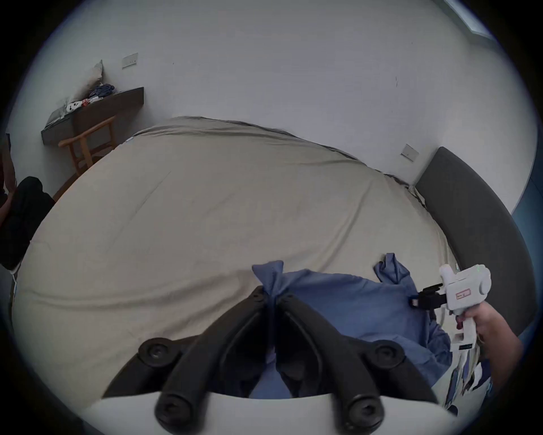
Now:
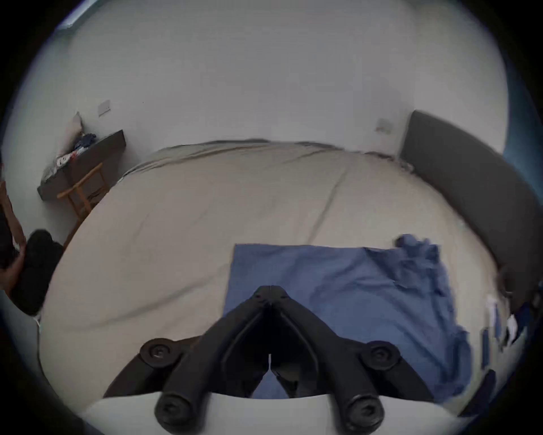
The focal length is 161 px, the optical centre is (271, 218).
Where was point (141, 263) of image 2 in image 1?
[138, 243]
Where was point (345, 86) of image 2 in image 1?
[383, 104]
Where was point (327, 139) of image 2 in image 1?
[352, 150]
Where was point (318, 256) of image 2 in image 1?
[339, 275]
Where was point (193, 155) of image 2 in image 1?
[214, 131]
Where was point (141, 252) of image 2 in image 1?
[140, 229]
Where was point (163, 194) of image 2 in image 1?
[175, 166]
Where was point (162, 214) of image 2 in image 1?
[171, 188]
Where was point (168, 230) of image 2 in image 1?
[176, 209]
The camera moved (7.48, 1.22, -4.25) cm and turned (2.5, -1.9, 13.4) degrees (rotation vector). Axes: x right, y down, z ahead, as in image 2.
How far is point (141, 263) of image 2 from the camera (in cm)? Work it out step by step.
In image 1: (138, 243)
Lens distortion: too large to triangulate
Estimated depth: about 29.7 cm
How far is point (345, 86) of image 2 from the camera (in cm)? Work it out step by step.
In image 1: (383, 104)
Lens distortion: too large to triangulate
Estimated depth: about 73.8 cm
